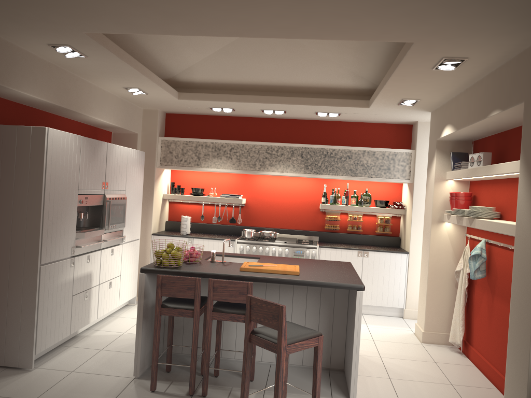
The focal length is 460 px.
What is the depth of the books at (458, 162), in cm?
565.9
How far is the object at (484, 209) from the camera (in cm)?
483.6
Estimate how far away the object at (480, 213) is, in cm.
481.9
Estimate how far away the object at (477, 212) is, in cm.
481.8
